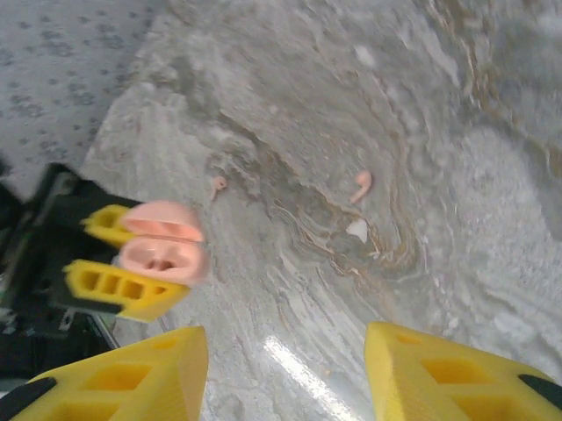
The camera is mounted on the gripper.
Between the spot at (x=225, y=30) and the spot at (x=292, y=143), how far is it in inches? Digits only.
9.1
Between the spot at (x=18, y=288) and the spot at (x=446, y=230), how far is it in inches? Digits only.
11.3
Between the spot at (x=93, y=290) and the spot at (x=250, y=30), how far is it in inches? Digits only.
15.5
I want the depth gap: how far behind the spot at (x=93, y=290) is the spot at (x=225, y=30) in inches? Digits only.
11.6
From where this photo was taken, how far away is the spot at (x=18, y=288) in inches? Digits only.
7.2
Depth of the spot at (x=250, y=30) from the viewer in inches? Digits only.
17.8
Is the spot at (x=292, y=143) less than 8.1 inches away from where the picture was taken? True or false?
False
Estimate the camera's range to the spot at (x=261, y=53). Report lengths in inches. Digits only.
17.0
